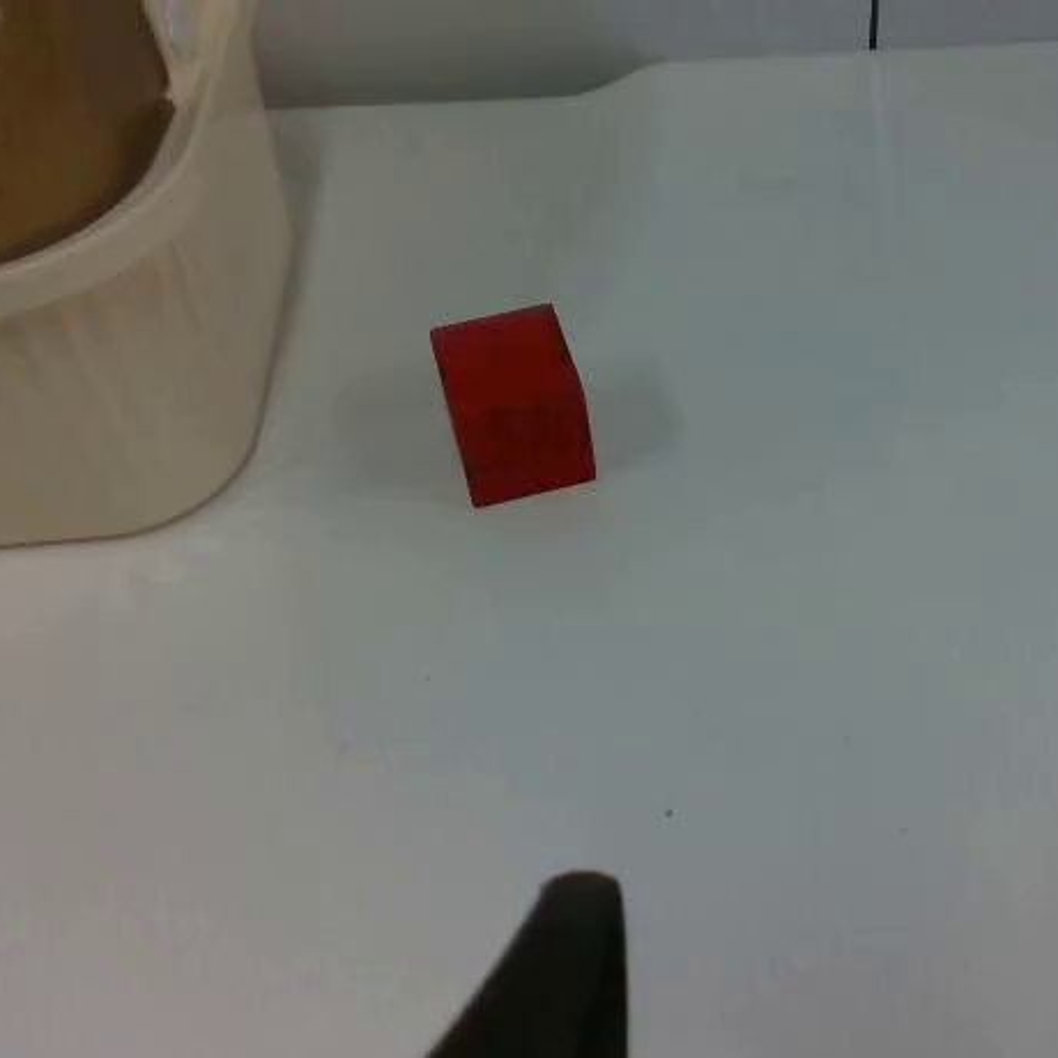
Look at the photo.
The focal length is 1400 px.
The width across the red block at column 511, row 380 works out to 0.05 metres.
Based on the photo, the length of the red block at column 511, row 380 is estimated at 0.07 metres.
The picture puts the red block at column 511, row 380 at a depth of 0.50 metres.
